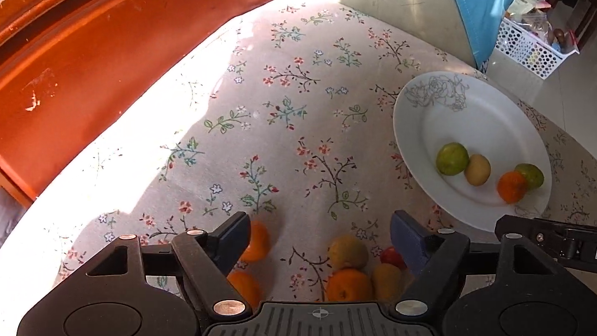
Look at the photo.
The estimated width of the kiwi @ (x=348, y=252) is 2.9 cm.
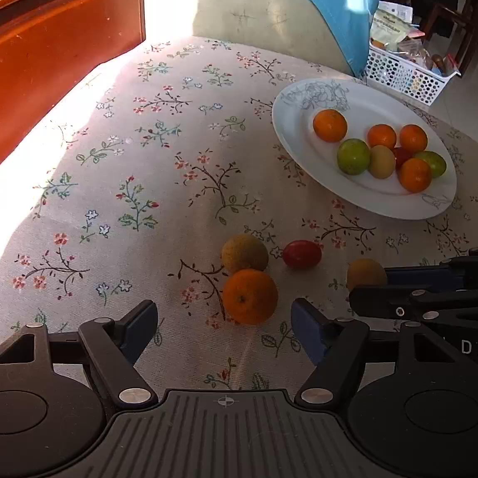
The estimated width of the red tomato @ (x=302, y=254) is 2.0 cm.
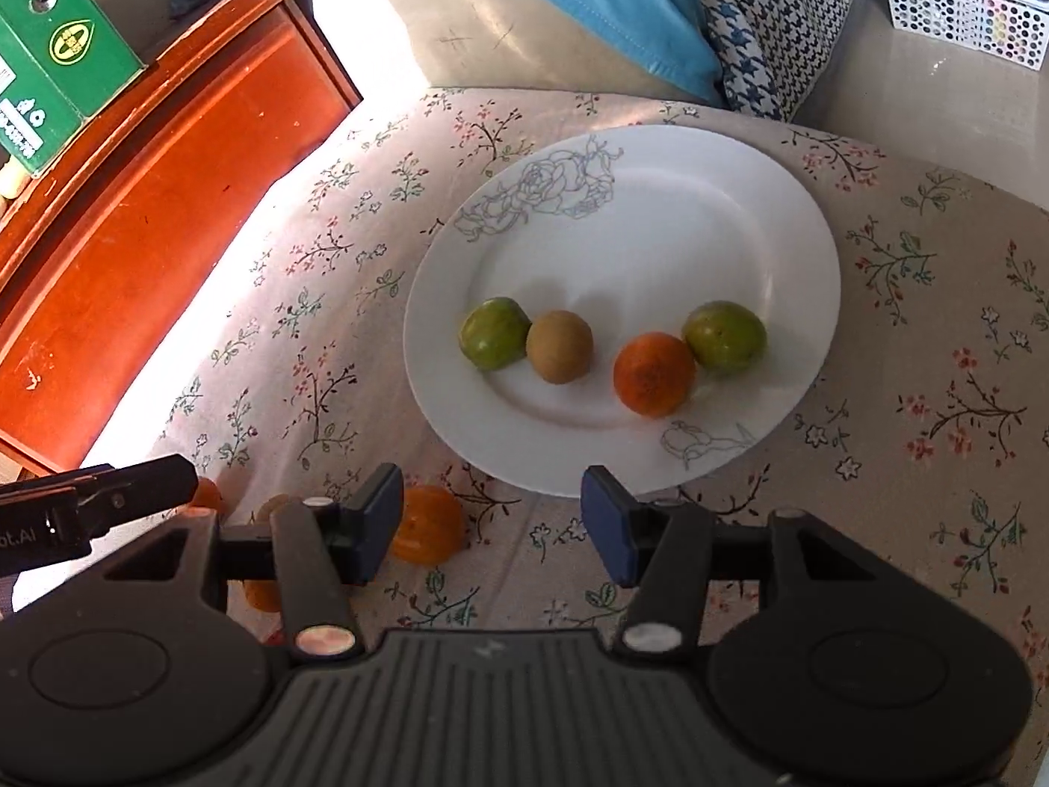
The estimated width of the green citrus @ (x=494, y=334) is 3.2 cm.
